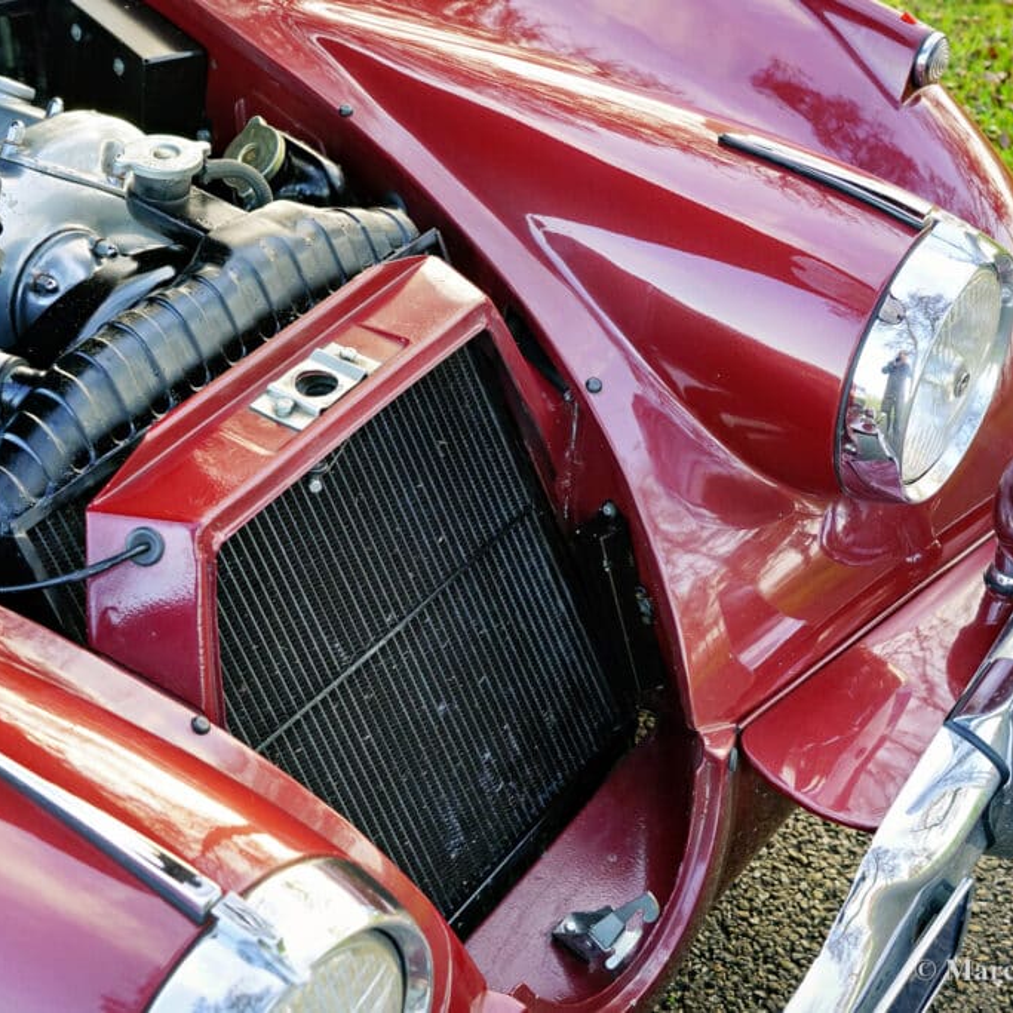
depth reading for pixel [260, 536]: 4.9 ft
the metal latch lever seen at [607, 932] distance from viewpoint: 5.0 ft
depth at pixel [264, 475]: 4.8 ft
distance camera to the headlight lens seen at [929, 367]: 5.3 ft
